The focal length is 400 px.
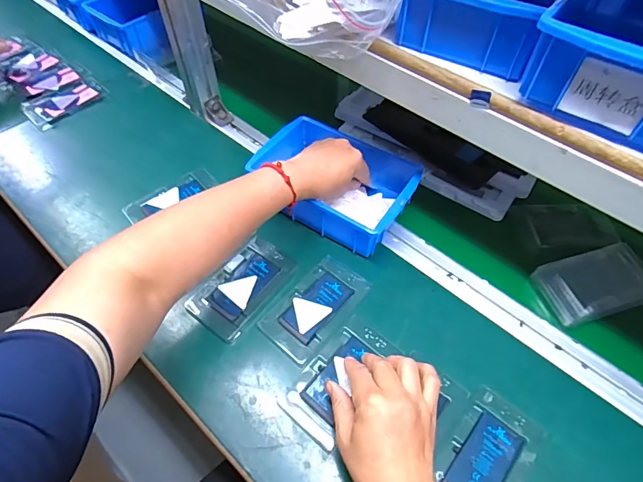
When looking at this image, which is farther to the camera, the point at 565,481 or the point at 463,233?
the point at 463,233

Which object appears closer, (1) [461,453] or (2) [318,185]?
(1) [461,453]

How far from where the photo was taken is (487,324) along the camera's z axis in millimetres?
476

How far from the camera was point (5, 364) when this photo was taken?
0.237 meters

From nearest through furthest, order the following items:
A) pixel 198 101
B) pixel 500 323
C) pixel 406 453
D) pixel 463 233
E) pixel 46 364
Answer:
pixel 46 364 < pixel 406 453 < pixel 500 323 < pixel 463 233 < pixel 198 101

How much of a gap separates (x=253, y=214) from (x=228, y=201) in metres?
0.029

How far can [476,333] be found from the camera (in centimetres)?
46.7

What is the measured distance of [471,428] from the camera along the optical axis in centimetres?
40.0

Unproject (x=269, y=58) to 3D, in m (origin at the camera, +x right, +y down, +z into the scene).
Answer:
(-0.109, -0.381, 0.844)

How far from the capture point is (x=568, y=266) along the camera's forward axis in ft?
1.619

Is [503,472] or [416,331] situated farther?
[416,331]

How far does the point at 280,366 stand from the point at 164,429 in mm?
801

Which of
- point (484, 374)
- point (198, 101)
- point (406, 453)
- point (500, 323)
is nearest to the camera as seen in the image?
point (406, 453)

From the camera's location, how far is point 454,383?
42.5cm

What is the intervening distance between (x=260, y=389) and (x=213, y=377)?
0.178 ft

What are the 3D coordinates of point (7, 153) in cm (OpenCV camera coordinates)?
(-47.8, -13.3, 61.7)

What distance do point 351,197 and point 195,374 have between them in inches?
11.77

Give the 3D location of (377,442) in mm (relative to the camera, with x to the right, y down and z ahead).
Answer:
(44, 159, 319)

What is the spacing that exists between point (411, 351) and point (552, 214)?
0.291 metres

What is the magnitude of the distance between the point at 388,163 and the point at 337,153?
0.362 feet

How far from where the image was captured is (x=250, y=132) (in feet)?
2.173

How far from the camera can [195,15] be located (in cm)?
54.8

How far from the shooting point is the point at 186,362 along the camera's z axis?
0.448 m
